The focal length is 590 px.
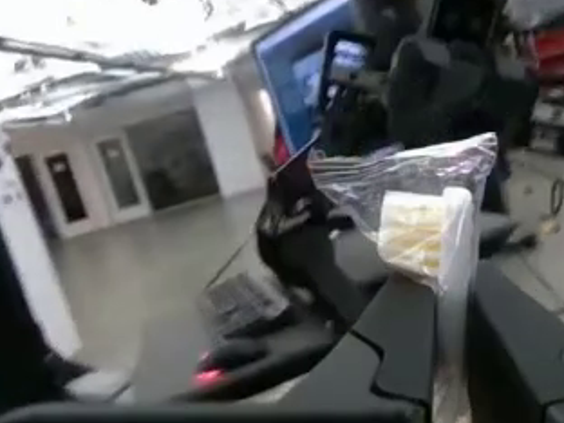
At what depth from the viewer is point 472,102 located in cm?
33.4

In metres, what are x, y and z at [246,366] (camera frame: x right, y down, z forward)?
(-0.055, 0.264, 1.043)

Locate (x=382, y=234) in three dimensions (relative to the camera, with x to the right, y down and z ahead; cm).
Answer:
(1.7, 0.4, 9.9)

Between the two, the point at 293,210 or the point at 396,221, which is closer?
the point at 396,221

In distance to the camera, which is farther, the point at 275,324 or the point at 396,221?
the point at 275,324

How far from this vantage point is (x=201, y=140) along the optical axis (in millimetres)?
5955

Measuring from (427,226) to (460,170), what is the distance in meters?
0.015

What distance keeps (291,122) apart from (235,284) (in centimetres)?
42.3

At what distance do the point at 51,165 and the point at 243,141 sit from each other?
1759mm

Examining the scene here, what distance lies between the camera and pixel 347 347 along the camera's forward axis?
0.236 ft

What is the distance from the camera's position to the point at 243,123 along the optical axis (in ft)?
19.481

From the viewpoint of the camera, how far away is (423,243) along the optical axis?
93 millimetres

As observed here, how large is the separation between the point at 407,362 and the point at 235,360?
3.331 feet

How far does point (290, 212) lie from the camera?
697 millimetres

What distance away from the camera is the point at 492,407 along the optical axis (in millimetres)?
74

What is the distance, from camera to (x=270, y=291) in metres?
1.324

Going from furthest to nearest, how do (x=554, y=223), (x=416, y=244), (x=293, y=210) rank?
(x=554, y=223) → (x=293, y=210) → (x=416, y=244)

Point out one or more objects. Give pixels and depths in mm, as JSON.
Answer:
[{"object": "wrapped toothbrush", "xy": [427, 248], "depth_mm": 93}]
